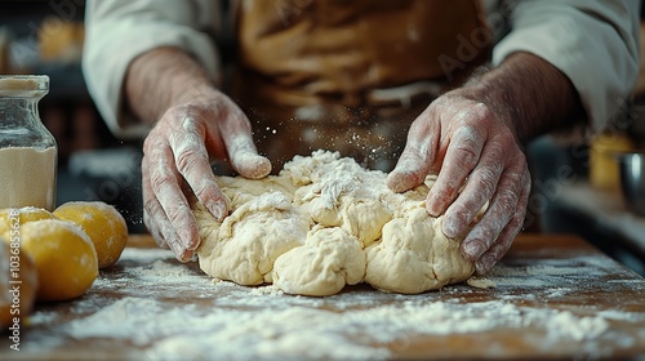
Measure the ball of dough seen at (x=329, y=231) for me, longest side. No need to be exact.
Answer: 26 centimetres
